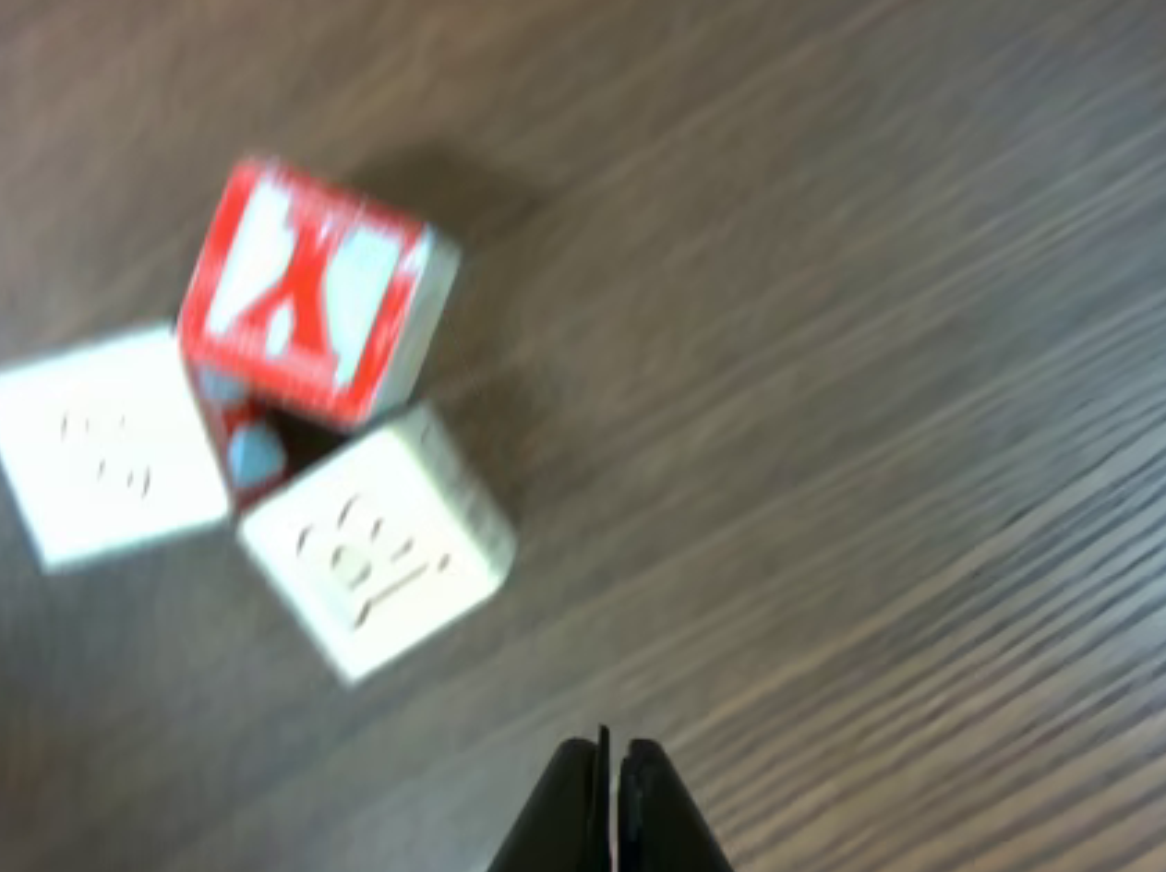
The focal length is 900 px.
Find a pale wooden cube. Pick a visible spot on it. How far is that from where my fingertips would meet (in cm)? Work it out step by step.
Where the fingertips would meet: at (610, 781), depth ≈ 9.5 cm
Pale wooden cube: at (87, 411), depth ≈ 13.0 cm
Ahead = object depth - fingertip depth = 13.0 - 9.5 = 3.5 cm
Right of the fingertips ≈ -7.6 cm
Down from the fingertips ≈ -4.1 cm
Total distance = √(ahead² + right² + down²) = √(3.5² + (-7.6)² + (-4.1)²) = 9.3 cm
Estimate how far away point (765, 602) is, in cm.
16.8
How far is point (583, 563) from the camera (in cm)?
16.6
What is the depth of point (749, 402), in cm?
16.3
